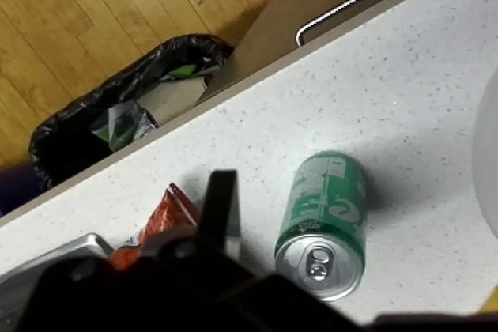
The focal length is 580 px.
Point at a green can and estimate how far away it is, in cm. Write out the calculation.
Location: (321, 240)
Opposite edges: (282, 224), (364, 227)
Apparent size = √((364 - 282)² + (227 - 224)²) = 82 px
Actual size ≈ 5.2 cm
Distance = focal length · actual size / apparent size = 580 · 5.2 / 82 = 36.8 cm
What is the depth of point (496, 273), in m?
0.449
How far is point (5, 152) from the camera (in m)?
1.422
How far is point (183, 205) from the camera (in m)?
0.456
